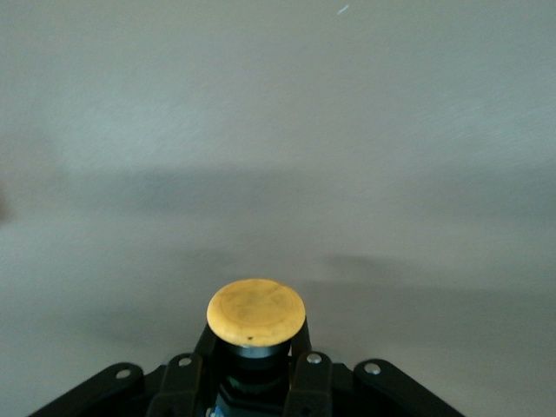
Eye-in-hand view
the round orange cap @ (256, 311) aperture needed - 4.1cm
